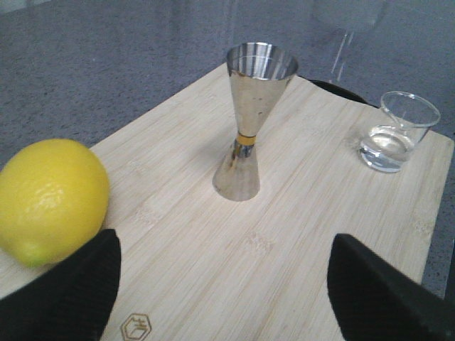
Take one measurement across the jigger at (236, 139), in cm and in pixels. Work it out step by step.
True size ≈ 12.2 cm
Edges: (220, 193), (267, 43)
Size in the image = √((267 - 220)² + (193 - 43)²) = 157 px
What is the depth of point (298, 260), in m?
0.253
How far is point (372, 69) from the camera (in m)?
0.519
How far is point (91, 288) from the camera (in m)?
0.089
